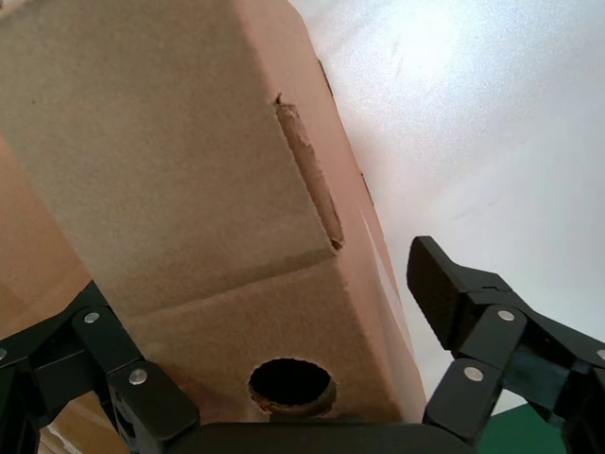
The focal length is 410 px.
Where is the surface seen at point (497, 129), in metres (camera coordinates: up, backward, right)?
(0.064, -0.277, 0.126)

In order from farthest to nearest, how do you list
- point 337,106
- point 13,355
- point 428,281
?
point 337,106, point 428,281, point 13,355

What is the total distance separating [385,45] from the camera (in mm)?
252

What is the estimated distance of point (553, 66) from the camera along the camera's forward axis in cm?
25.9

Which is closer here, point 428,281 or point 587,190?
point 428,281

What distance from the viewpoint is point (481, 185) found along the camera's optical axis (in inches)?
11.67

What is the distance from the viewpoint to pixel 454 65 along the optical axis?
258mm

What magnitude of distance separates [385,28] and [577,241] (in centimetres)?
21.1

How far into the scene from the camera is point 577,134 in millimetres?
279

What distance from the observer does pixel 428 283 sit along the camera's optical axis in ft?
0.487

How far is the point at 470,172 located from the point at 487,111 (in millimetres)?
42

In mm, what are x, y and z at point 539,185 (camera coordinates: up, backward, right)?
(28, -296, 163)

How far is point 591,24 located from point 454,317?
0.717ft

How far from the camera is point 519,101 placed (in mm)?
269

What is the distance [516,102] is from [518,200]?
71 millimetres

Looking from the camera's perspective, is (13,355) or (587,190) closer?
(13,355)

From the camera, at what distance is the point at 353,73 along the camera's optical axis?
0.851ft

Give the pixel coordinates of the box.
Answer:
(172, 189)
